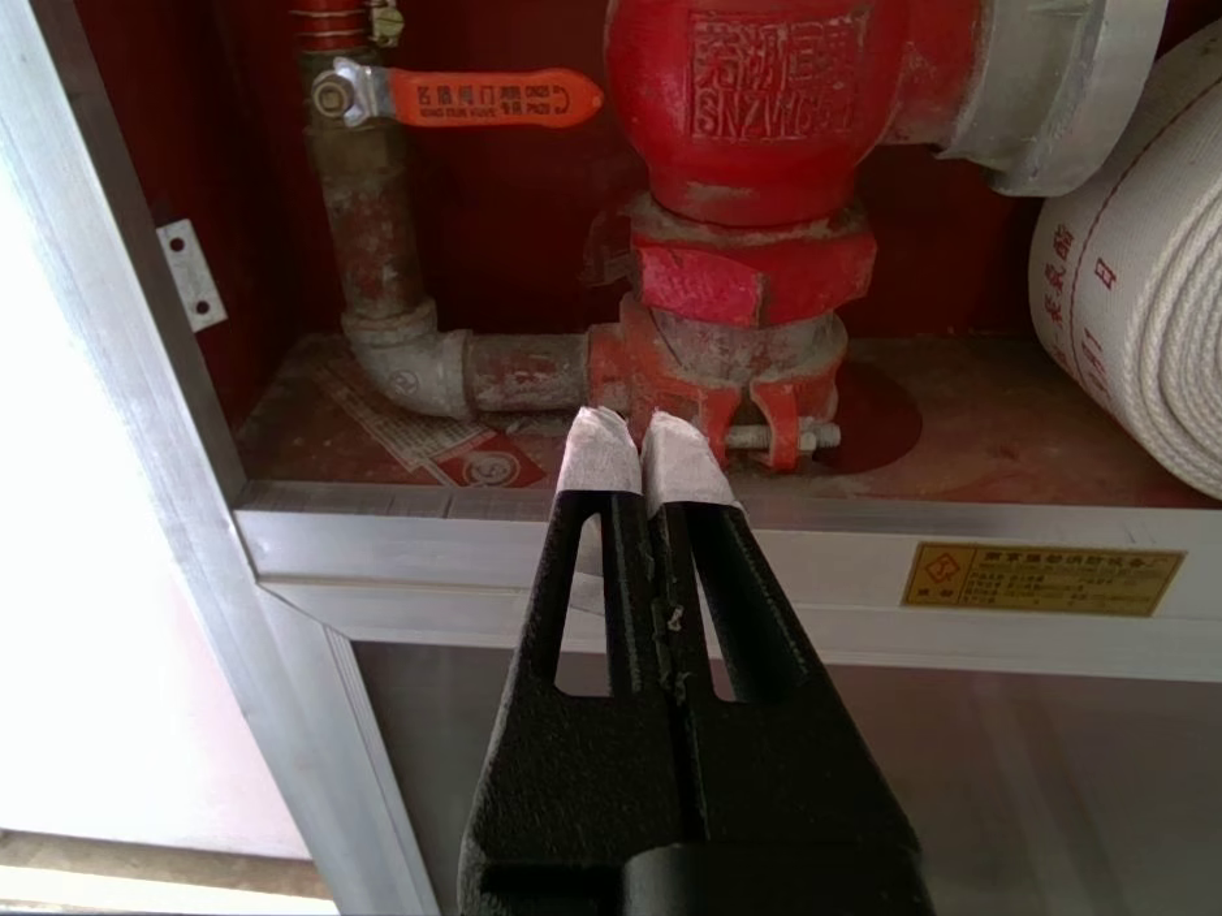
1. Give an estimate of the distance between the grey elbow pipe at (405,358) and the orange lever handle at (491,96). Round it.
about 5 in
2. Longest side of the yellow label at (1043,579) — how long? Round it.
about 4 in
